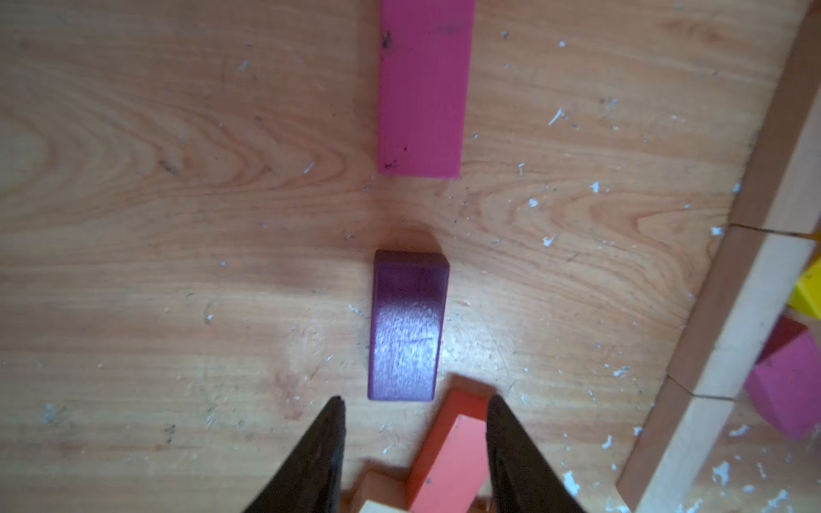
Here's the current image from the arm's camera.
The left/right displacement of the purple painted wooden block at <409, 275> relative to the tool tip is 0.1 inches left.
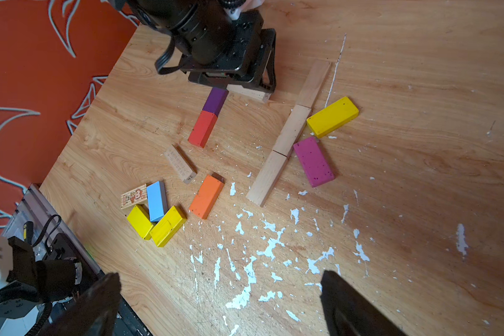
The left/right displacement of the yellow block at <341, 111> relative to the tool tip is 6.4 inches right.
